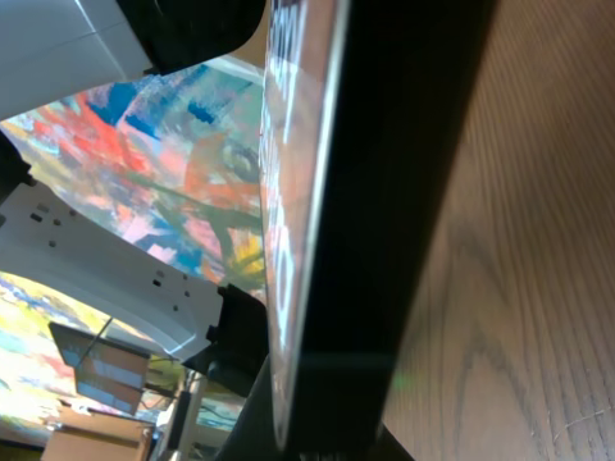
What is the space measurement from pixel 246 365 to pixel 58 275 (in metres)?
0.172

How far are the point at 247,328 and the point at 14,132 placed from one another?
3.090 feet

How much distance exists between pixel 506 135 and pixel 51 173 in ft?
3.700

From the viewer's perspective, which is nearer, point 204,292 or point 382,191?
point 382,191

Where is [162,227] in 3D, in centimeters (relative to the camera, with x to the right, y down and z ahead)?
(-43.0, -0.9, 121.3)

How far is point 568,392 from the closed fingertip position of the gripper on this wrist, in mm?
187

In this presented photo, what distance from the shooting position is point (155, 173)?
1.041 meters

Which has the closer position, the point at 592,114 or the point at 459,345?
the point at 592,114

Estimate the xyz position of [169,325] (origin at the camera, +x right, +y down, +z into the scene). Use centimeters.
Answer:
(-11.5, 7.9, 34.1)

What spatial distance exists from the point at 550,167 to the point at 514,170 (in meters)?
0.031

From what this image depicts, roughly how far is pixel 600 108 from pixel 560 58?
2.62 inches

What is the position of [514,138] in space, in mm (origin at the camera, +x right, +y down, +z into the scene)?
(155, -69, 316)

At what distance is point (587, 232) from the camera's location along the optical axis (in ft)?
0.767

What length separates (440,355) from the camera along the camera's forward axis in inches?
12.54

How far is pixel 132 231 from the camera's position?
1.244 metres

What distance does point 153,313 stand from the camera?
1.090ft

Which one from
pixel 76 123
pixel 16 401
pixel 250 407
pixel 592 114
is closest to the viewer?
pixel 250 407

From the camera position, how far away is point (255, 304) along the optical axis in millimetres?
398

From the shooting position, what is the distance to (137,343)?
1721 millimetres

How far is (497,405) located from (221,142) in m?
0.816

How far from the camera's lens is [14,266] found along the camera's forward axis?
283 millimetres

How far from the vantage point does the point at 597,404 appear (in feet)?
0.654

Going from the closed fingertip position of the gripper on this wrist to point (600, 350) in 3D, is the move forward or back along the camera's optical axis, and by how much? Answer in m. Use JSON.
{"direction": "forward", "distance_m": 0.111}

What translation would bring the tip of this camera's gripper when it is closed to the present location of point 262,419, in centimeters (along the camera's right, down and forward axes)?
(-0.3, -0.5, -3.0)

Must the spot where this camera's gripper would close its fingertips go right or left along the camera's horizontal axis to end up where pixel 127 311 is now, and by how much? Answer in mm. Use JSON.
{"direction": "left", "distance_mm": 141}

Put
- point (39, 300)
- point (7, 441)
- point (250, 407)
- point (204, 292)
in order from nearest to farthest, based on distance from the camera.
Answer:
point (250, 407), point (204, 292), point (39, 300), point (7, 441)
